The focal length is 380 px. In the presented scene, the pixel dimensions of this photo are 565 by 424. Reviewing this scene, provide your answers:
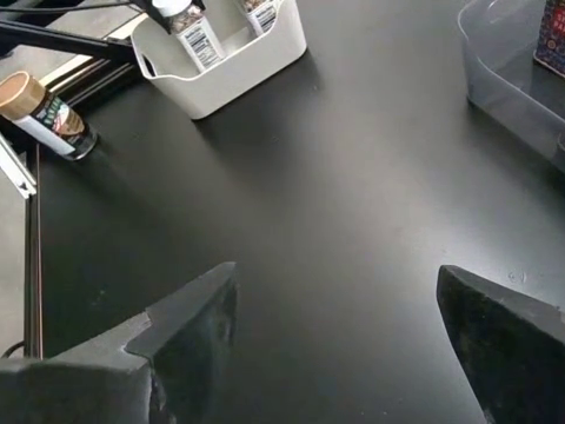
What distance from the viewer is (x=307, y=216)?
36.8cm

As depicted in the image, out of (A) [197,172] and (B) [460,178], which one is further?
(A) [197,172]

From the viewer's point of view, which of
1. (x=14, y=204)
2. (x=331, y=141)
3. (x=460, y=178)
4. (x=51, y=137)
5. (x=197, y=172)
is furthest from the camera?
(x=14, y=204)

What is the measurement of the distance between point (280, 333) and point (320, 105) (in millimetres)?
255

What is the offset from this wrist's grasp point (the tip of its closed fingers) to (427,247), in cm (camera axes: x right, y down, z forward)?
(10.3, 1.0, 20.0)

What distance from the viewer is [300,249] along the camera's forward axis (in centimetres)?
35.2

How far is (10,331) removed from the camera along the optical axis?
0.442 meters

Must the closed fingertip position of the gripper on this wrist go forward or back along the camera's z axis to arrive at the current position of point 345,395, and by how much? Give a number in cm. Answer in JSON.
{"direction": "forward", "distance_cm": 17.0}

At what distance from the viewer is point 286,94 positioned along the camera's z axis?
465 millimetres

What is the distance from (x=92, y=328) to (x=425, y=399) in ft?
1.073

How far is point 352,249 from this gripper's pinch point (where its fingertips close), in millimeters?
229

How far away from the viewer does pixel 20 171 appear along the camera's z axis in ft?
1.851

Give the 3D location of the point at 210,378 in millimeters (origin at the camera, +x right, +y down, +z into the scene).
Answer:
(-17, 40, 92)

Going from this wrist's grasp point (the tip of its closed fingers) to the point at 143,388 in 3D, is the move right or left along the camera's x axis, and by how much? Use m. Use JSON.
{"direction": "left", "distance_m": 0.039}

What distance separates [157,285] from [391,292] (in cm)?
23.4

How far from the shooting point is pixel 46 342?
1.358 feet

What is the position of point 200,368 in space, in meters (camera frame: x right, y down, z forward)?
(-0.018, 0.034, 0.085)

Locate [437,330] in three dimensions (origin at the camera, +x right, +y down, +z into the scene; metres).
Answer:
(0.115, 0.088, 0.276)

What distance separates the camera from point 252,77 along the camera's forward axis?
1.549 feet

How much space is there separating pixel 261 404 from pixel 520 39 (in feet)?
1.305

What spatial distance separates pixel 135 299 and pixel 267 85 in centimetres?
29.5

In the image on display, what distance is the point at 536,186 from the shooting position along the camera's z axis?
0.976ft

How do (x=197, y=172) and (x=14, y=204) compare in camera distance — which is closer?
(x=197, y=172)

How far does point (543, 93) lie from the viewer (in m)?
0.334

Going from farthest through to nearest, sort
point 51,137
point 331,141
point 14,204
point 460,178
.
point 14,204 → point 51,137 → point 331,141 → point 460,178

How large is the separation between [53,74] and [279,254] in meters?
0.591

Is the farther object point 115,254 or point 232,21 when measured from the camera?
point 232,21
